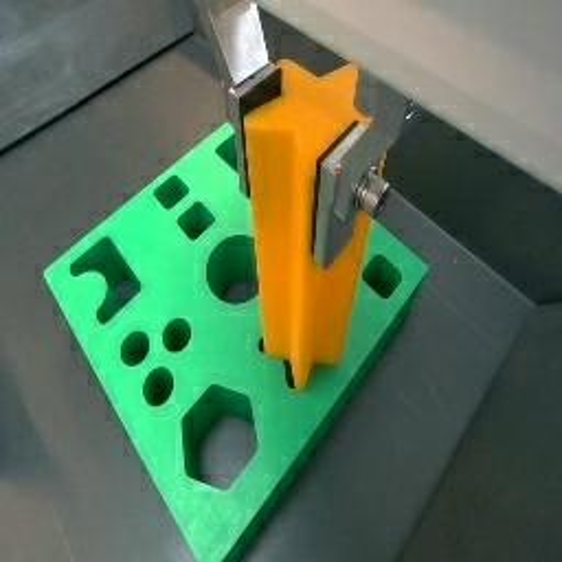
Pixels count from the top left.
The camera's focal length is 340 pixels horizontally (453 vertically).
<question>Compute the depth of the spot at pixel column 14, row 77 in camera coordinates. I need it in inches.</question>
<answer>17.2 in</answer>
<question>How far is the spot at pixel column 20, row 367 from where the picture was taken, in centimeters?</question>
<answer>30.6 cm</answer>
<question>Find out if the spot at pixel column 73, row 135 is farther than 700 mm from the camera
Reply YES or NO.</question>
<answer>NO</answer>
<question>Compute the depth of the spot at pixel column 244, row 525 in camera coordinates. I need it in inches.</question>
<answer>8.1 in</answer>
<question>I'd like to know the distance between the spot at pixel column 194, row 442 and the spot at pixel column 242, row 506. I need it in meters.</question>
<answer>0.067 m</answer>
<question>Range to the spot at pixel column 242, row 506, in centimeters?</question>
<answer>20.9 cm</answer>
